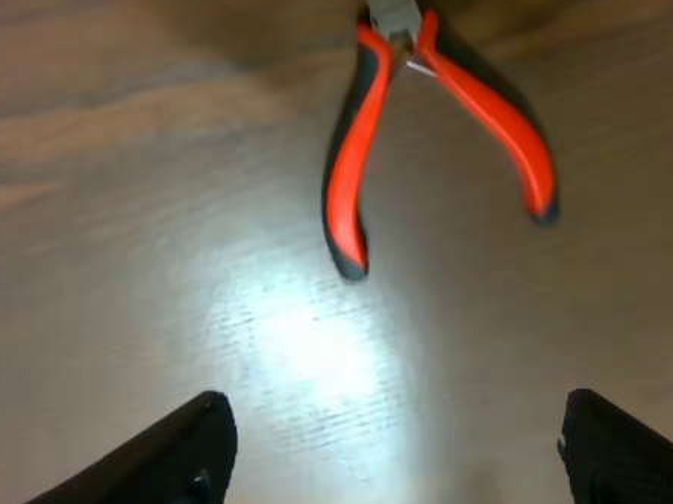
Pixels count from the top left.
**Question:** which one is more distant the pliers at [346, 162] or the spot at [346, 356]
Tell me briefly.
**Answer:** The spot at [346, 356] is the farther one.

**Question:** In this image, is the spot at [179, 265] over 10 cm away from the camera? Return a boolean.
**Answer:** true

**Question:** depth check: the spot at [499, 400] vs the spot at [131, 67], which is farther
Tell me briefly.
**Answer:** The spot at [499, 400].

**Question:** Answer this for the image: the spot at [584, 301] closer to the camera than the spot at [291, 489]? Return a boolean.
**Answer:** true

